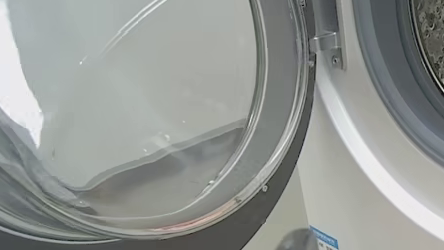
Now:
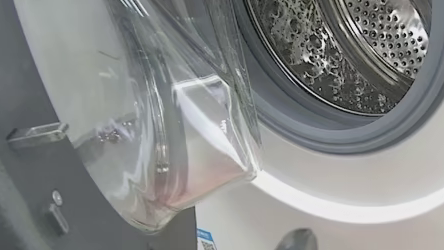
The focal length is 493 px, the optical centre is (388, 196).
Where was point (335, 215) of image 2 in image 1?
out of view
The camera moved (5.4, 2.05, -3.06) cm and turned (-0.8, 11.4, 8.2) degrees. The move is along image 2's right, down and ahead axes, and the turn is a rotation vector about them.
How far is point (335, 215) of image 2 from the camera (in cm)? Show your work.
In image 1: out of view, so can't triangulate
Depth ≈ 57.2 cm
